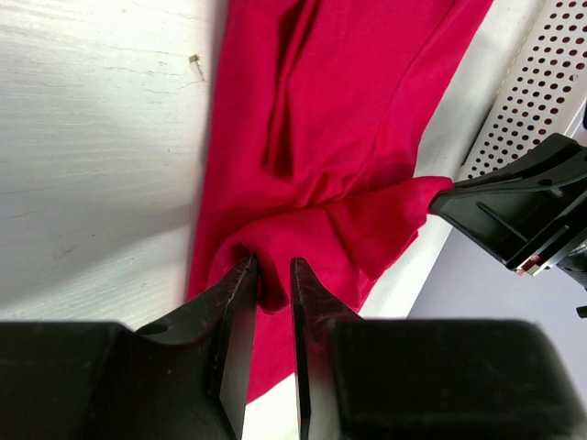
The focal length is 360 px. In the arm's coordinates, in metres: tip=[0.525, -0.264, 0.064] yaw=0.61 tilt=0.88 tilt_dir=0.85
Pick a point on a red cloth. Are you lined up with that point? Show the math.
Red cloth: pixel (331, 86)
Spot straight below the gripper: (247, 246)
Offset right in the image ≈ 0.065 m
Offset up in the image ≈ 0.051 m
Image right, in the arm's axes = (cos(yaw), sin(yaw)) = (cos(0.61), sin(0.61)) = (0.820, 0.573)
Image up, in the arm's axes = (-sin(yaw), cos(yaw)) = (-0.573, 0.820)
Move = offset right × image right + offset up × image up = 0.065 × (0.820, 0.573) + 0.051 × (-0.573, 0.820) = (0.024, 0.079) m
Target = tip + move = (0.525, -0.264) + (0.024, 0.079) = (0.549, -0.185) m
Length of the move = √(0.024² + 0.079²) = 0.083 m
Lined up (within 0.02 m)? 0.083 ≥ 0.02, so no
